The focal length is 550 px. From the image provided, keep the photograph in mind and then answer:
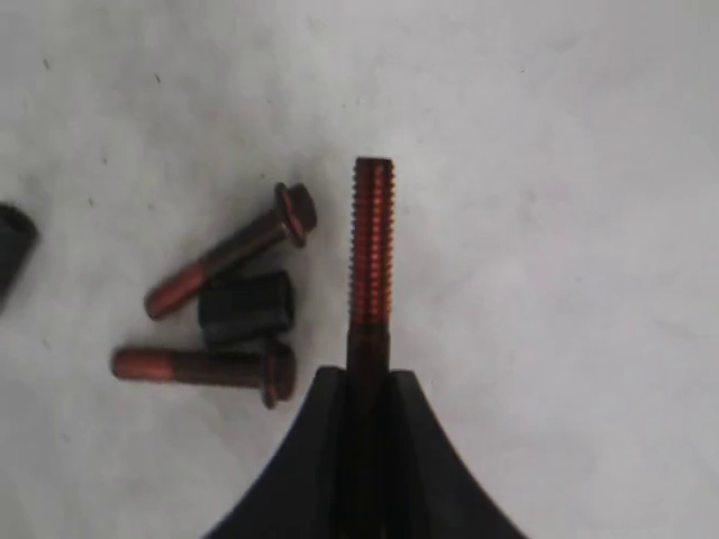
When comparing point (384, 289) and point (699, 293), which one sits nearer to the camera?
point (384, 289)

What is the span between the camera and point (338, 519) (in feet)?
0.35

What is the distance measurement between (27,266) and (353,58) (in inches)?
6.70

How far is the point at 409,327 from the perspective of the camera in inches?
9.28

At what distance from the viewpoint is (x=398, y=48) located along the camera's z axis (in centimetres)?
23.2

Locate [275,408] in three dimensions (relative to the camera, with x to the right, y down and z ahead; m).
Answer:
(-0.037, 0.071, 0.243)

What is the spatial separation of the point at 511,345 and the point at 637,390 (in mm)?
53

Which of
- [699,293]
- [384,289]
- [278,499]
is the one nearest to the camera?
[278,499]

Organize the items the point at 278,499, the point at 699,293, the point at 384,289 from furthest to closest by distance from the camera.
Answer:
1. the point at 699,293
2. the point at 384,289
3. the point at 278,499

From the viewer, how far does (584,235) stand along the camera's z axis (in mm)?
228

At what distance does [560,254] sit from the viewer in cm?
22.8

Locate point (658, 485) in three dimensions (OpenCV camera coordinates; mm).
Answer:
(121, 97, 227)

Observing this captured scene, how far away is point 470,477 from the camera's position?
0.08 m

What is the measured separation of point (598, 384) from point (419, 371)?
7.2 cm

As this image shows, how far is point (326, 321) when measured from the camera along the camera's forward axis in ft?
0.78

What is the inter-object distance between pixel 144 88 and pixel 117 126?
0.02 m

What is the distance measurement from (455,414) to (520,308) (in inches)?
2.08

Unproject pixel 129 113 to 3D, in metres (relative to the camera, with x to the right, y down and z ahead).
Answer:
(-0.099, -0.057, 0.241)

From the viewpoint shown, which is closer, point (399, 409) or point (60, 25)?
point (399, 409)

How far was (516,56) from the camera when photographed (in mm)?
229

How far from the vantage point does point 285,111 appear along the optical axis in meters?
0.23

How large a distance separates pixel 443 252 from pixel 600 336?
0.235 feet

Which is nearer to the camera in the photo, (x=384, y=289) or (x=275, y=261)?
(x=384, y=289)
